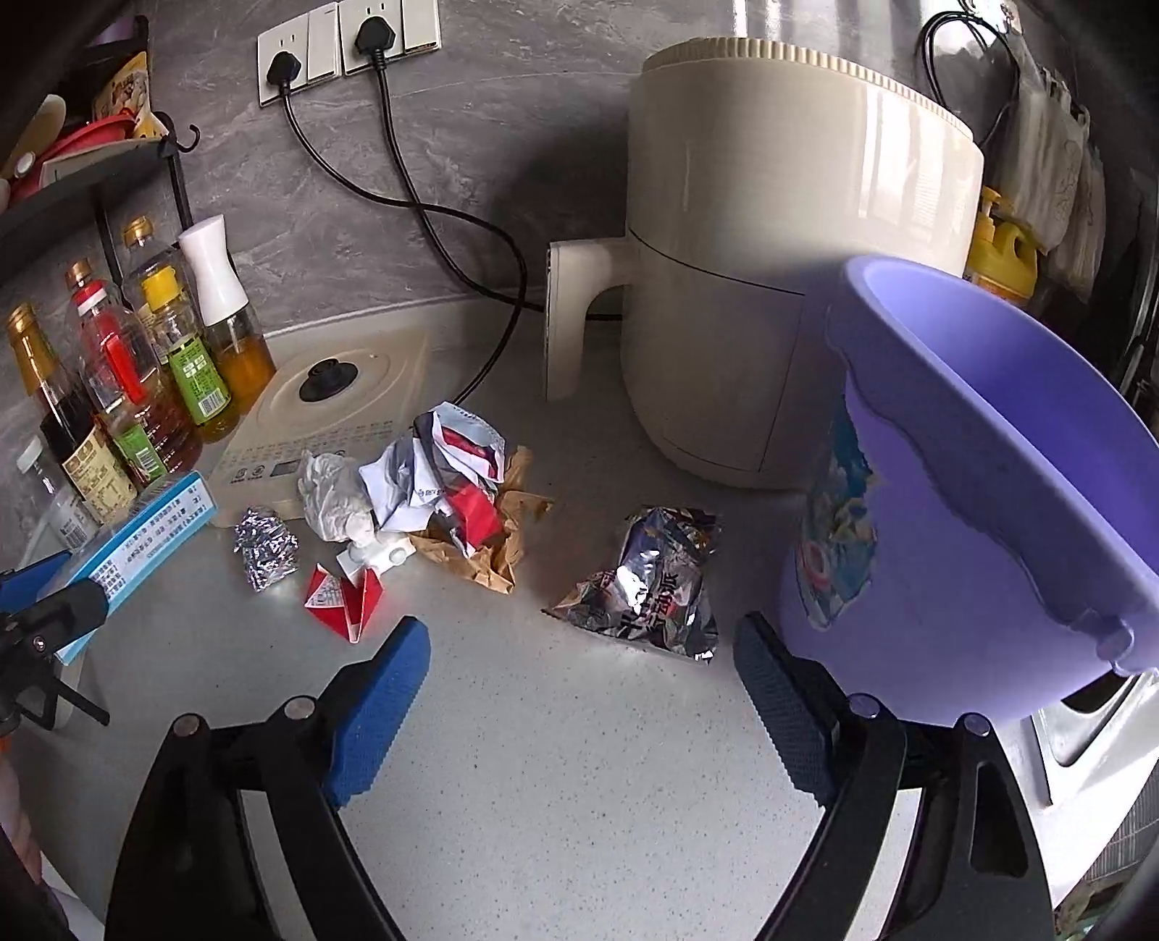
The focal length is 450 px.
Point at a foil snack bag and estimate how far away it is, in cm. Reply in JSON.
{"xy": [645, 580], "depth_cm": 19.2}
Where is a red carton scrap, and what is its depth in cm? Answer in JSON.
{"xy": [345, 598], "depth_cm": 21.3}
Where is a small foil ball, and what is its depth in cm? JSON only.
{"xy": [266, 547], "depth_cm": 20.6}
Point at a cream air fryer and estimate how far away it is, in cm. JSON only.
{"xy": [783, 239], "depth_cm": 15.2}
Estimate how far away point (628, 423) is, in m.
0.319
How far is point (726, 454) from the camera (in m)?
0.243
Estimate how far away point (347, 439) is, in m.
0.275
